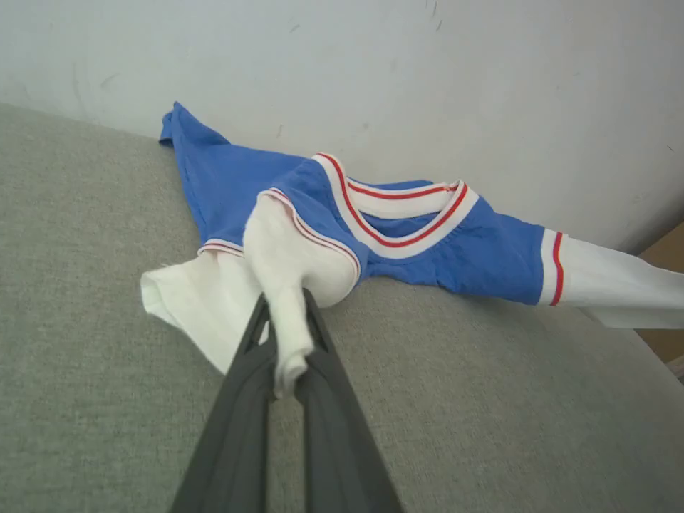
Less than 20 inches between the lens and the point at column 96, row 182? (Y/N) Y
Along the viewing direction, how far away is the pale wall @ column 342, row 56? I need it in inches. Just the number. 18.1
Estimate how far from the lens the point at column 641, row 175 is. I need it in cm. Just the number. 84.4
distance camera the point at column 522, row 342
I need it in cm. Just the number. 34.4
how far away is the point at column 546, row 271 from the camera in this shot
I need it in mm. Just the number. 305
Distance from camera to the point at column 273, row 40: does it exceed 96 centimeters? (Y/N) N
